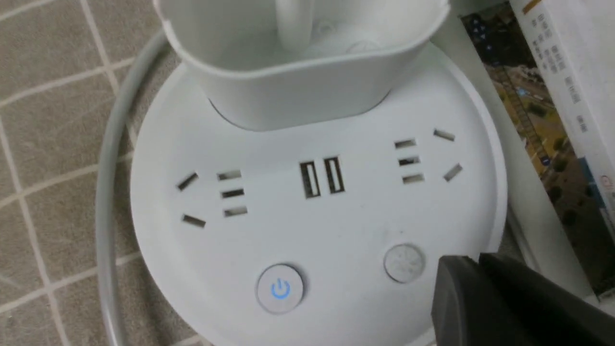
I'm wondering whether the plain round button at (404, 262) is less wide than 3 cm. yes
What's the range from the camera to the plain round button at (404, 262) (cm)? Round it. ~15 cm
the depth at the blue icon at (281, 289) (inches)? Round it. ~6 in
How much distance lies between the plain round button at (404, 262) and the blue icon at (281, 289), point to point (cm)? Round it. ~4 cm
